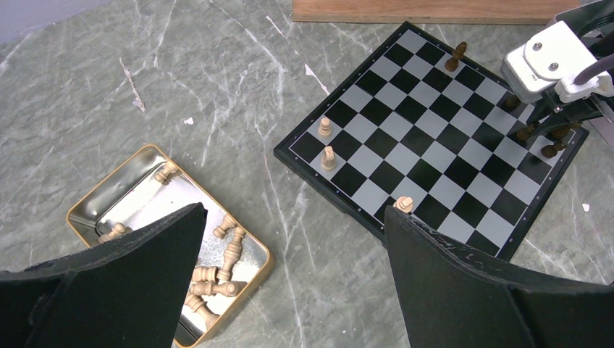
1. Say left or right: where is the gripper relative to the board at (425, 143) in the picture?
left
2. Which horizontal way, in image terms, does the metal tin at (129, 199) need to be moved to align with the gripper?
right
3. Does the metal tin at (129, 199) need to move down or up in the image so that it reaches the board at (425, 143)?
up
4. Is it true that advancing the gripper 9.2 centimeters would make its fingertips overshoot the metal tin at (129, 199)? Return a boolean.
false
